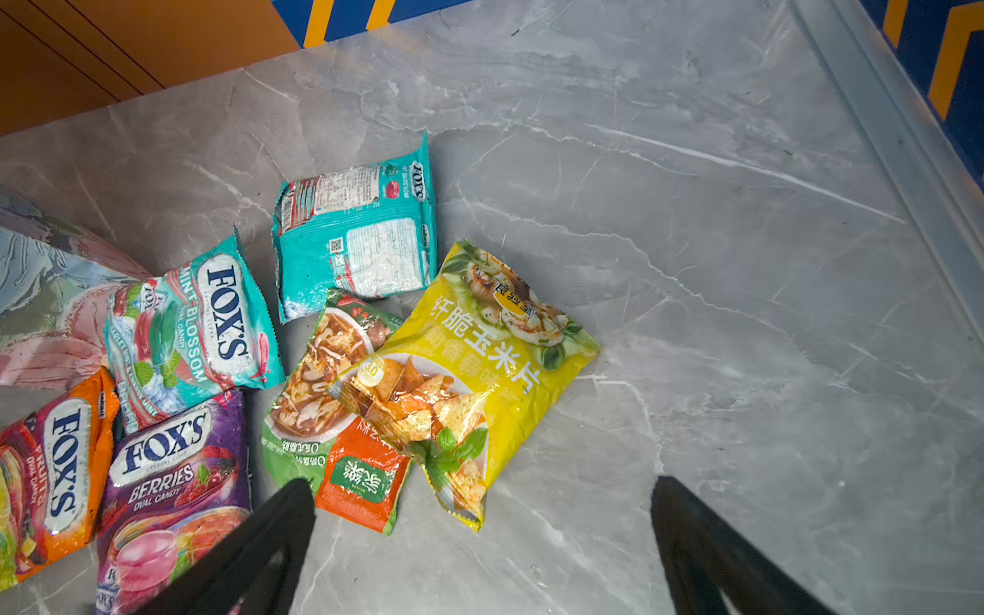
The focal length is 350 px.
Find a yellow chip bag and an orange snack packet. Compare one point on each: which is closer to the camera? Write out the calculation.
Yellow chip bag: pixel (456, 391), depth ≈ 21.8 cm
Orange snack packet: pixel (364, 468), depth ≈ 24.4 cm
Comparison: 21.8 < 24.4
Answer: yellow chip bag
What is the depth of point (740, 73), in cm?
29.8
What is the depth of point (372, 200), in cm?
30.0
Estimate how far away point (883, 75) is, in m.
0.283
